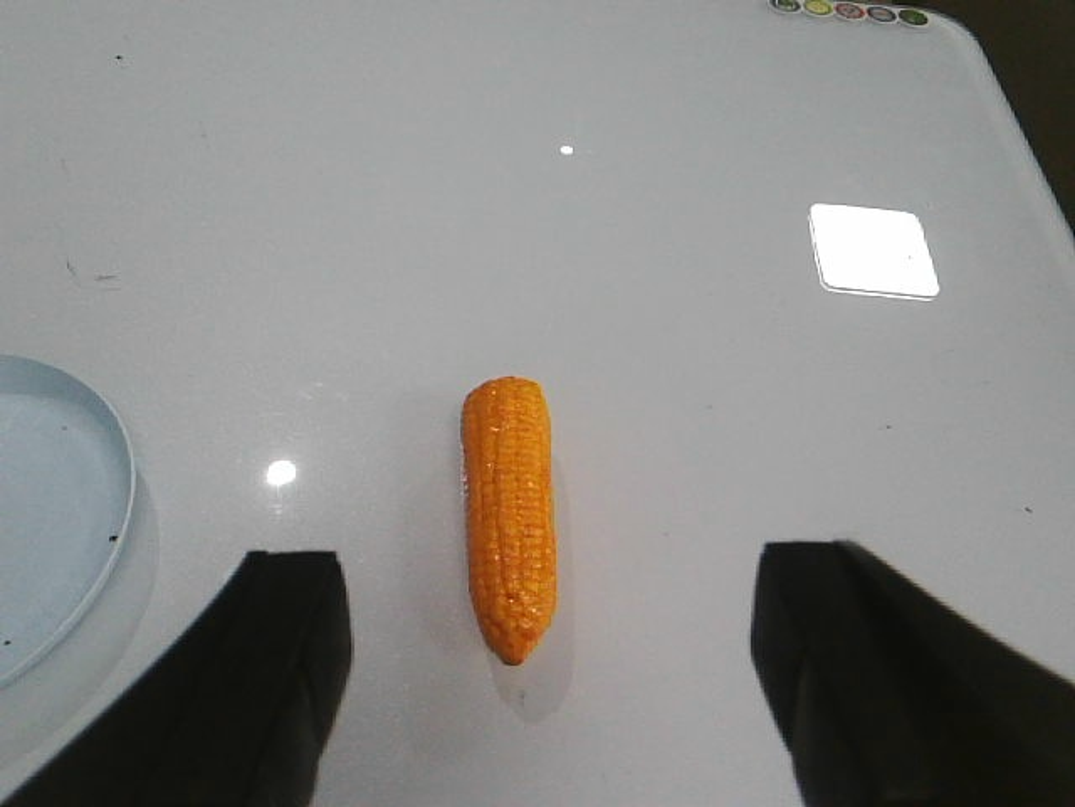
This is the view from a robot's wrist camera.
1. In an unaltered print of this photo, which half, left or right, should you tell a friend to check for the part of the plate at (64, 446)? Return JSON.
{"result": "left"}
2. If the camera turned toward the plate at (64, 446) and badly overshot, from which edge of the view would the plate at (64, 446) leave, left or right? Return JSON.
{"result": "right"}
